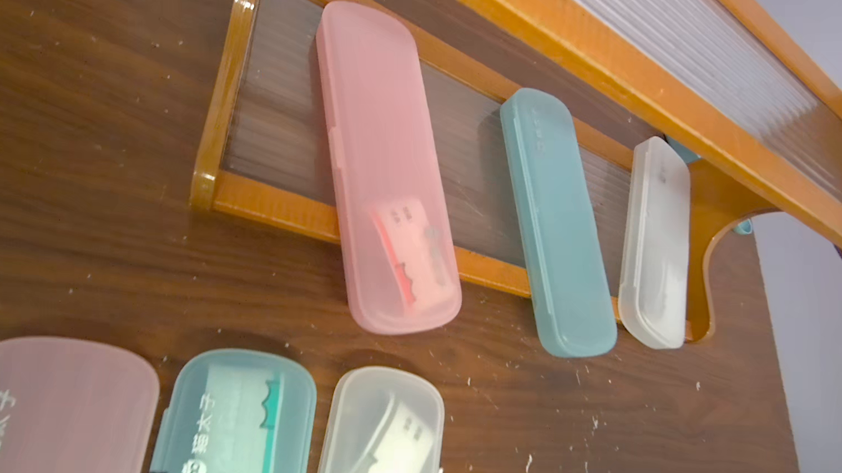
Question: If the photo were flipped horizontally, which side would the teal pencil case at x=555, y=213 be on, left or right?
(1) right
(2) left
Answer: 2

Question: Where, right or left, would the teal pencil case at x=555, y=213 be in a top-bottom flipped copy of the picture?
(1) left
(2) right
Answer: 2

